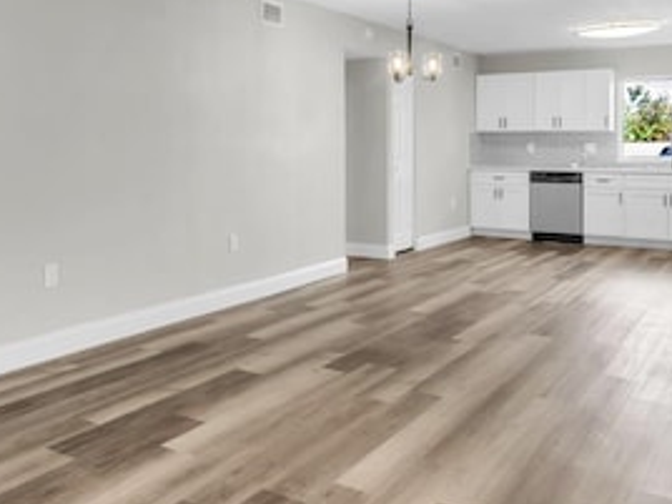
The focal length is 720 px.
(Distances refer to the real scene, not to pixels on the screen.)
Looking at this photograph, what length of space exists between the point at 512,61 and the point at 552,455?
299 inches

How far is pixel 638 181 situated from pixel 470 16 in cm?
312

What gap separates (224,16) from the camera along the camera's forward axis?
506 centimetres

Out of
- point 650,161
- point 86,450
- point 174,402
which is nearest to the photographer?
point 86,450

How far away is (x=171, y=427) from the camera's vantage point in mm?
3174

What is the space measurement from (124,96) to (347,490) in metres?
2.78

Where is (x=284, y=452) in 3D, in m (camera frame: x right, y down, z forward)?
(-0.21, 0.76, 2.96)

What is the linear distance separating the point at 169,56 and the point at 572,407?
10.3ft

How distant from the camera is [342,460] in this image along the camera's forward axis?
2912 millimetres

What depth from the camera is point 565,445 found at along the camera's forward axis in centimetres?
309

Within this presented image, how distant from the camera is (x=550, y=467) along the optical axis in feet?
9.46

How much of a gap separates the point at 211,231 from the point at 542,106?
18.4 ft

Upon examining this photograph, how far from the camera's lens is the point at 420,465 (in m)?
2.88

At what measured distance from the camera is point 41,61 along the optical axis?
3788 mm

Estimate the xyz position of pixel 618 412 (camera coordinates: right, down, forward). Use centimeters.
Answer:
(124, 68, 346)

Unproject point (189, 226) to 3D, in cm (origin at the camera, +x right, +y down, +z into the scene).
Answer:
(-103, -19, 495)

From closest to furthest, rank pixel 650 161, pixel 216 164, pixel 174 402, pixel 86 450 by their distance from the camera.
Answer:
pixel 86 450 < pixel 174 402 < pixel 216 164 < pixel 650 161

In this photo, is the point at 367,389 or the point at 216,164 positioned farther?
the point at 216,164

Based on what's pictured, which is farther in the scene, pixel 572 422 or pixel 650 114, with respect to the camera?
pixel 650 114

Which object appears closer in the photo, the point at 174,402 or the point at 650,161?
the point at 174,402

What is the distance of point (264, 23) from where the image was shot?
18.0 ft

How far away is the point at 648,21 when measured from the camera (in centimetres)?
697

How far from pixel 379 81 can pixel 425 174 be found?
135cm
